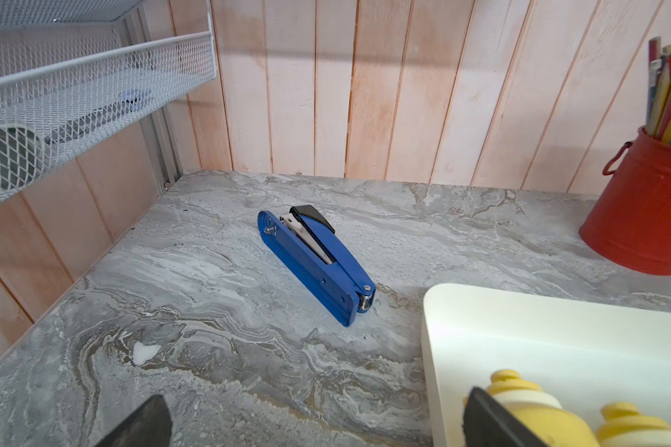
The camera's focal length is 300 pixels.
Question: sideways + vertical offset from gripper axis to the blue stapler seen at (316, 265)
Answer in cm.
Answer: 0.1 cm to the left, then 5.5 cm down

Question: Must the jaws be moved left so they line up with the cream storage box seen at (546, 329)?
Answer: no

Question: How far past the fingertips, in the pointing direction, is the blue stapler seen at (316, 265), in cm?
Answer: 16.1 cm

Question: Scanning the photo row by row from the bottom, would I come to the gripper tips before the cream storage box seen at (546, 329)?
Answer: yes

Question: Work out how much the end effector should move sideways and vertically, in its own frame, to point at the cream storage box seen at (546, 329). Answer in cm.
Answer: 17.9 cm to the right, then 8.1 cm down

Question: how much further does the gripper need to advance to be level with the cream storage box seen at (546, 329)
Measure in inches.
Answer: 4.5 in

